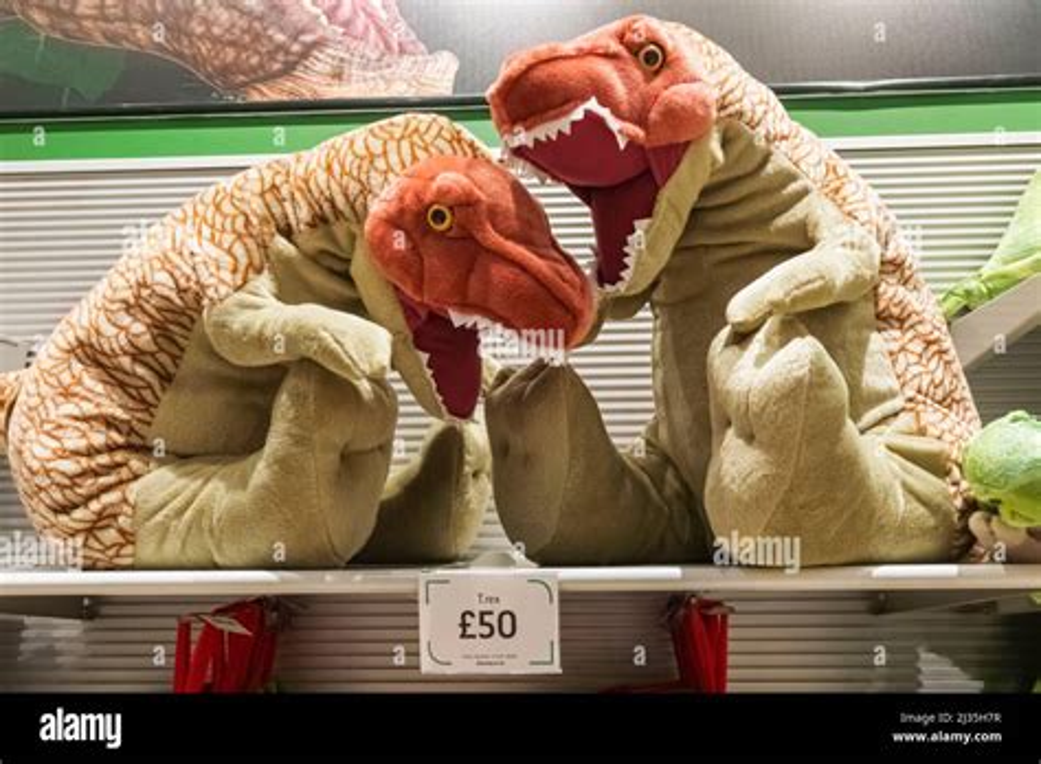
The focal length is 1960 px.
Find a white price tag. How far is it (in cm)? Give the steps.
Pixel: (488, 622)
Opposite edges: (420, 620), (558, 624)
Size in pixels = √((558 − 420)² + (624 − 620)²) = 138 px
True size ≈ 12.9 cm
Distance from the camera = focal length × true size / size in pixels = 1960 × 12.9 / 138 = 183.2 cm
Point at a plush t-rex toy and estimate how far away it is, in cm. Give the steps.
Pixel: (732, 323)
Opposite edges: (600, 29), (829, 560)
Size in pixels = √((829 − 600)² + (560 − 29)²) = 578 px
True size ≈ 56.6 cm
Distance from the camera = focal length × true size / size in pixels = 1960 × 56.6 / 578 = 191.9 cm
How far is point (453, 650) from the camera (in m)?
1.826
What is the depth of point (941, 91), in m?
2.148
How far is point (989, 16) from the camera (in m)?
2.101
